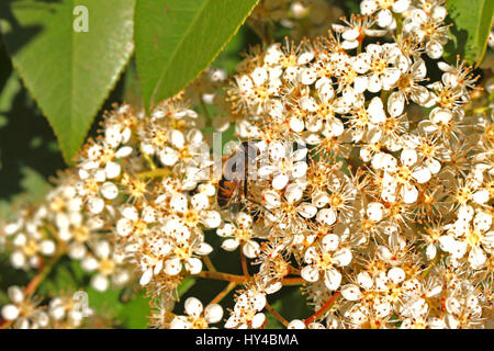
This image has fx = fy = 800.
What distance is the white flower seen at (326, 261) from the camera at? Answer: About 5.2 inches
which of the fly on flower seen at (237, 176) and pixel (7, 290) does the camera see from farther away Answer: Pixel (7, 290)
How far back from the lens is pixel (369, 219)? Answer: About 5.3 inches
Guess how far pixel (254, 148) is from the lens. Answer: About 5.7 inches
